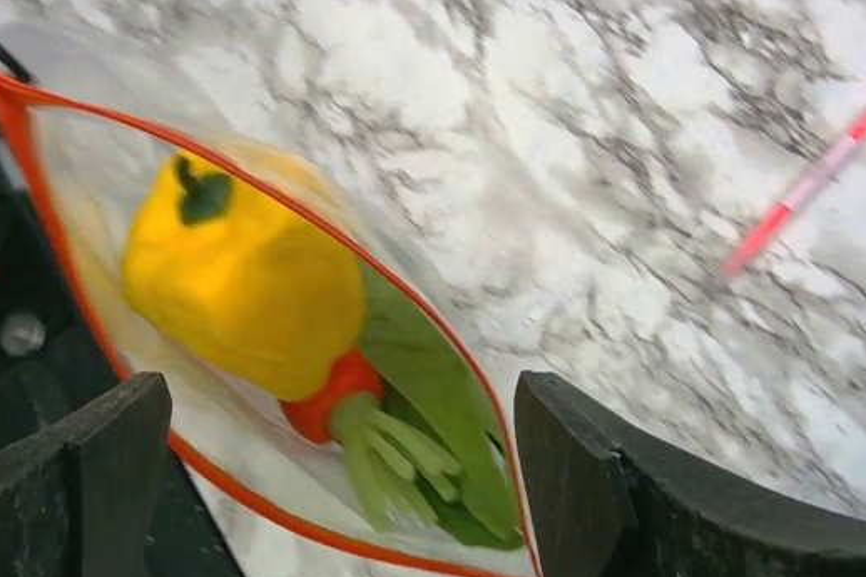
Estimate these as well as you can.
1. Any idea how wide the yellow pepper near (239,278) is? Tell me briefly.
Approximately 0.053 m.
2. Okay, and how long is the yellow pepper near (239,278)? Tell me briefly.
close to 0.082 m
3. Compare the yellow pepper near (239,278) with the orange carrot near (353,387): which one is closer to the camera? Tell me briefly.
That would be the yellow pepper.
